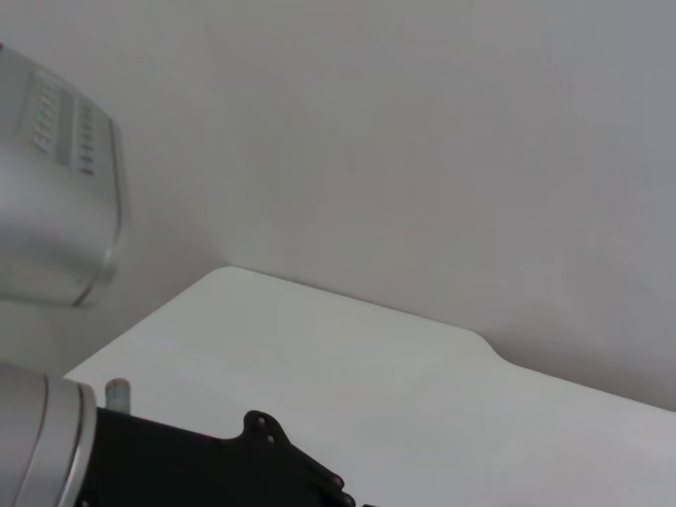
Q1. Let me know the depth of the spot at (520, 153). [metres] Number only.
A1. 0.448

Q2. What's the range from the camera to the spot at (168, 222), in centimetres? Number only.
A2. 80.0

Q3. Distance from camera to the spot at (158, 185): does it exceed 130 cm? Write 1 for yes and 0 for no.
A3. 0

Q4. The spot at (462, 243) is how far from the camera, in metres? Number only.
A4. 0.530

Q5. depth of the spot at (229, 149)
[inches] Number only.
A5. 25.8

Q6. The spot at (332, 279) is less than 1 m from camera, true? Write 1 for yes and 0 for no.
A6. 1

